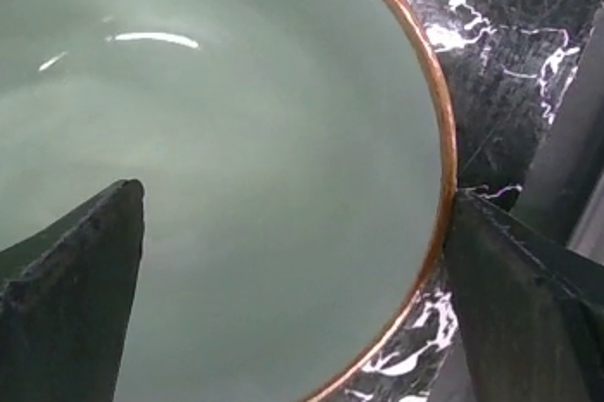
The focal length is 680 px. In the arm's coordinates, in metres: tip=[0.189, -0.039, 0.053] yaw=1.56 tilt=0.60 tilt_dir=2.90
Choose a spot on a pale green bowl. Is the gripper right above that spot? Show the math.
Pale green bowl: at (88, 26)
Spot straight below the gripper: (280, 184)
Offset right in the image ≈ -0.041 m
Offset up in the image ≈ 0.039 m
Image right, in the arm's axes = (cos(yaw), sin(yaw)) = (cos(1.56), sin(1.56)) = (0.011, 1.000)
Image up, in the arm's axes = (-sin(yaw), cos(yaw)) = (-1.000, 0.011)
Move = offset right × image right + offset up × image up = -0.041 × (0.011, 1.000) + 0.039 × (-1.000, 0.011) = (-0.039, -0.041) m
New position = tip + move = (0.189, -0.039) + (-0.039, -0.041) = (0.150, -0.080) m
Length of the move = √((-0.039)² + (-0.041)²) = 0.057 m
Lined up (within 0.02 m)? 0.057 ≥ 0.02, so no
